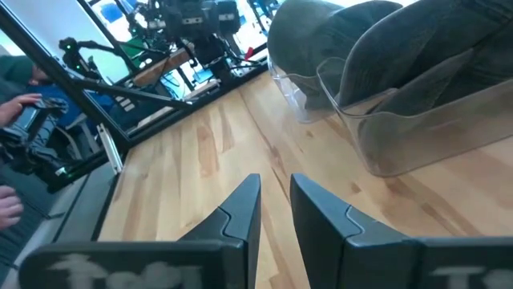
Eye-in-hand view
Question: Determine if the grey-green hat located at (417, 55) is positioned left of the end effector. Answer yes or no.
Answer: no

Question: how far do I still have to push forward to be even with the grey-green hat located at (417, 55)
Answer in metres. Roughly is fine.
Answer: 0.17m more.

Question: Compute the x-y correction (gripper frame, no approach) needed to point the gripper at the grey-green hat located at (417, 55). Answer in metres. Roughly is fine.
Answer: Shift 0.15m right and 0.05m up.

